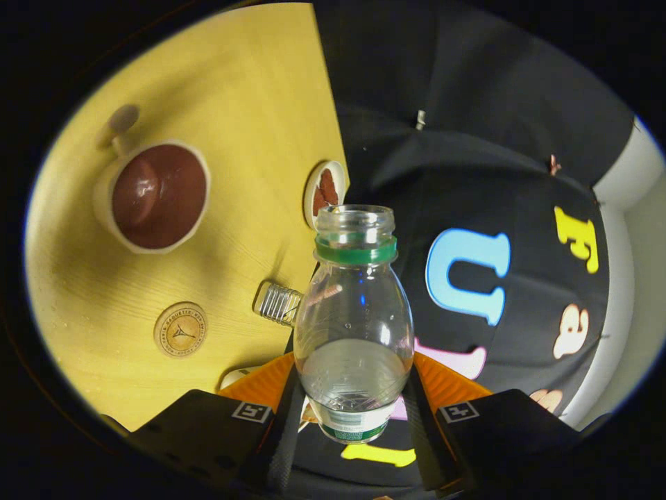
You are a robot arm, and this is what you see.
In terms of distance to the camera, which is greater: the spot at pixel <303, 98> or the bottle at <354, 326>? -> the spot at pixel <303, 98>
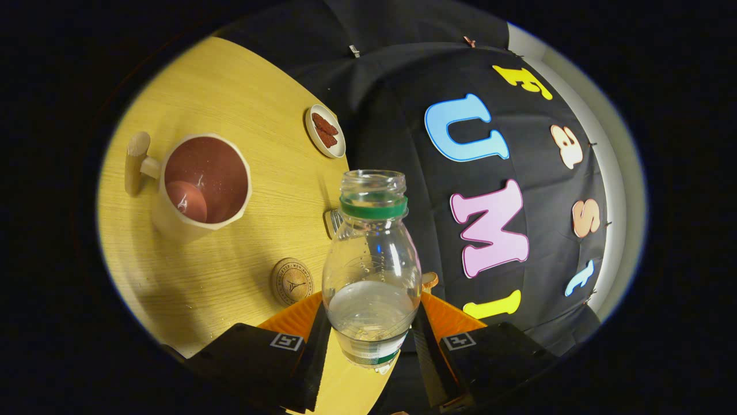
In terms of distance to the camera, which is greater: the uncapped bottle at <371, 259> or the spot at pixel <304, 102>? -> the spot at pixel <304, 102>
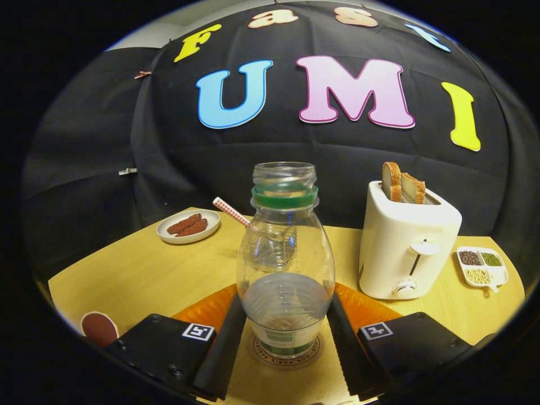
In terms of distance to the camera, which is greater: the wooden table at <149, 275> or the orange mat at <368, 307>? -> the wooden table
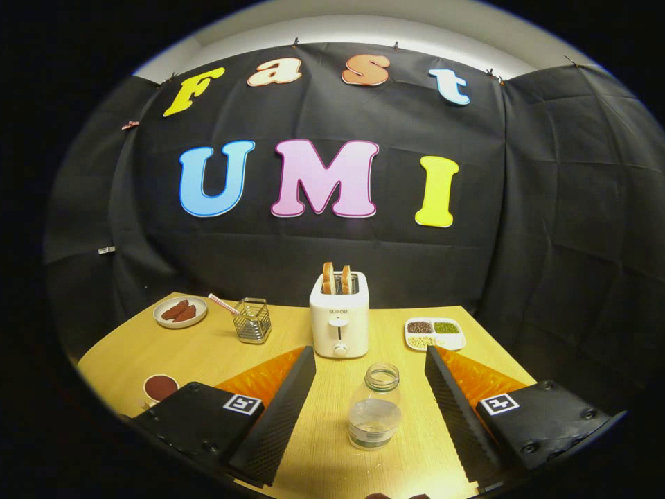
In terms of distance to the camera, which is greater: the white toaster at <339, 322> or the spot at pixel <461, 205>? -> the spot at pixel <461, 205>
